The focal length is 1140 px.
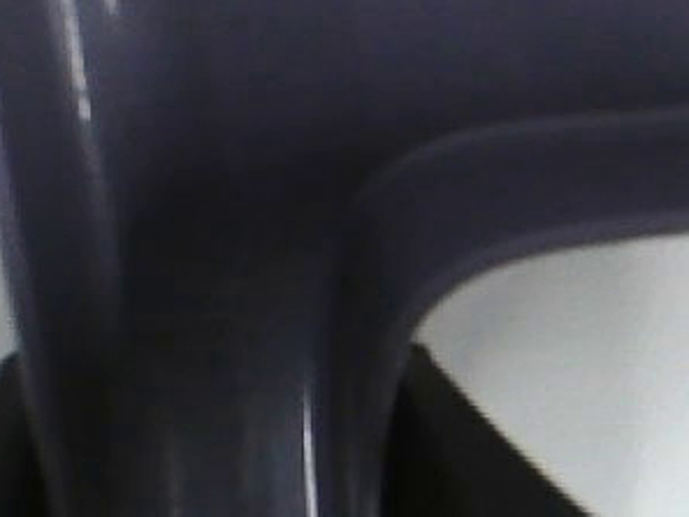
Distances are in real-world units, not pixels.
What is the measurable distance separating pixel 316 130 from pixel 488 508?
0.05 meters

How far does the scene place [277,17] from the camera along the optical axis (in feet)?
0.41

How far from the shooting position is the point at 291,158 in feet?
0.43

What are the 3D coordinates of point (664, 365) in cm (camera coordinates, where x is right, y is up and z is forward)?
(3.9, -1.3, 15.0)

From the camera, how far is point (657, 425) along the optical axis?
0.15 metres

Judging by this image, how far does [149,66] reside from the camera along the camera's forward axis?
0.415 feet

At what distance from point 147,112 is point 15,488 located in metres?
0.05

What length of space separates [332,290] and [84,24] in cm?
4.3

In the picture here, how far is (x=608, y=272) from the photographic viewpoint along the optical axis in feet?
0.47

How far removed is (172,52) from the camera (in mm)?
126

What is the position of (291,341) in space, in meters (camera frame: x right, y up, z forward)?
(-0.006, -0.010, 0.138)

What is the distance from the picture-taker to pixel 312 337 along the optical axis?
5.41 inches

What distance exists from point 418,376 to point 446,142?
0.109 feet

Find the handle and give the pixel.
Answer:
(200, 395)

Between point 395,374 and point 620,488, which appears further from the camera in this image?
point 620,488

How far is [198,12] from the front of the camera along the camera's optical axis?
0.12 m

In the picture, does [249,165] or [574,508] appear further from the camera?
[249,165]
